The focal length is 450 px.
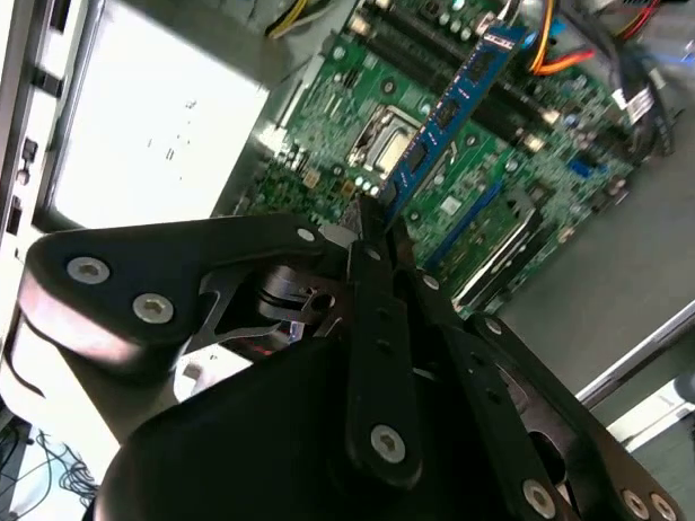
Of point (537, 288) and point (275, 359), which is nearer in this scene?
point (275, 359)

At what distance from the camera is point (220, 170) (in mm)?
217

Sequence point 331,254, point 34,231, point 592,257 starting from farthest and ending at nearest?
point 592,257, point 34,231, point 331,254

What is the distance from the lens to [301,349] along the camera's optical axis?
0.086 meters

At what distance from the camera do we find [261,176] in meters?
0.369

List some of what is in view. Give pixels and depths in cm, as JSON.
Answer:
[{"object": "ram", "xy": [445, 114], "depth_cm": 14.8}]

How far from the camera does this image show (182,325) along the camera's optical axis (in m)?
0.075

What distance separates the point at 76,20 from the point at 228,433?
0.632 ft

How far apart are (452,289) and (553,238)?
113mm

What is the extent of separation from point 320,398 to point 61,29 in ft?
0.638

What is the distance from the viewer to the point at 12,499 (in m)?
1.907

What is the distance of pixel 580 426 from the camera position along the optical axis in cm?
9.8

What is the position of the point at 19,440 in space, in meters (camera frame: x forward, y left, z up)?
(1.794, 1.337, -0.735)

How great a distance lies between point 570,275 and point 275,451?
0.348 metres

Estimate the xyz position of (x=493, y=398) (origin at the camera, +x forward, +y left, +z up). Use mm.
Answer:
(89, -29, -27)

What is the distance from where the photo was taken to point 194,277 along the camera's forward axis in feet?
0.278

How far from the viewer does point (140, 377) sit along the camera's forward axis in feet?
0.238

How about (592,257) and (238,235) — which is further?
(592,257)
